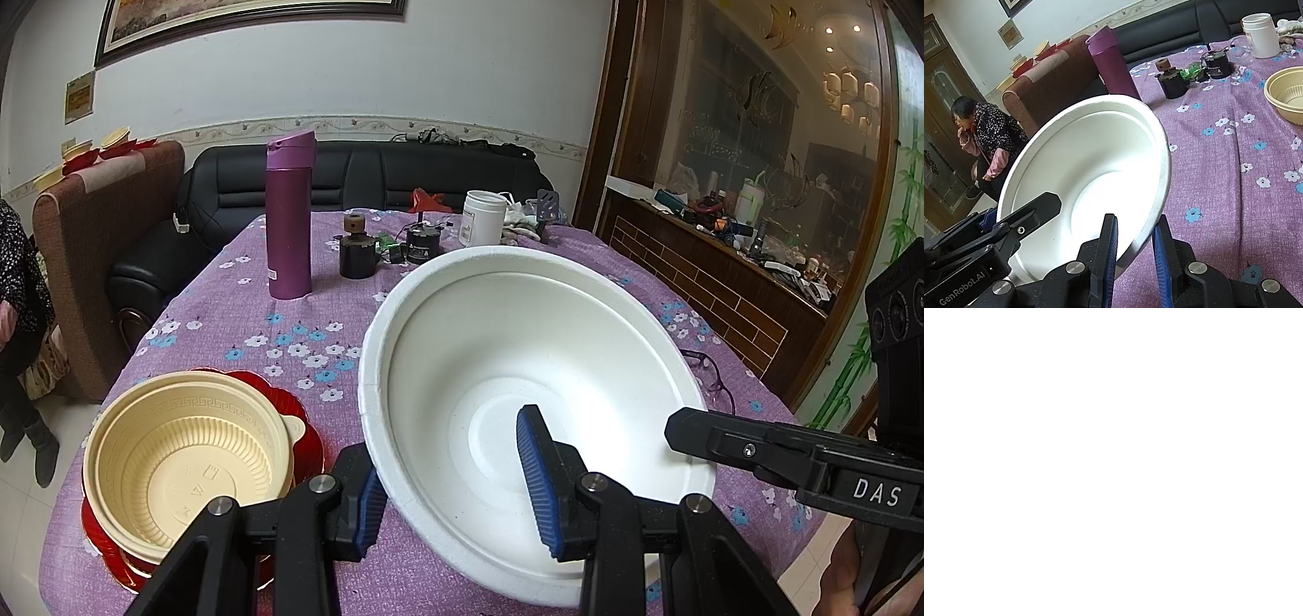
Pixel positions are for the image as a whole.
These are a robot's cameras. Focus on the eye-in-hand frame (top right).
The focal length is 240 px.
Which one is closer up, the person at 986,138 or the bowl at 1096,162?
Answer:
The bowl.
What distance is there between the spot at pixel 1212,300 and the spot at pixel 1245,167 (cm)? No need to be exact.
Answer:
28 centimetres.
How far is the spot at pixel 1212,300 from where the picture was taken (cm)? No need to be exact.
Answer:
6 centimetres.
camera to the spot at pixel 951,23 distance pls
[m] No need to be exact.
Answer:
2.42 metres.
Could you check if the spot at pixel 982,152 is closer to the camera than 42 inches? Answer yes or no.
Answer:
No.
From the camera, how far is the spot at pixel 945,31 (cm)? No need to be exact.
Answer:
257 centimetres.
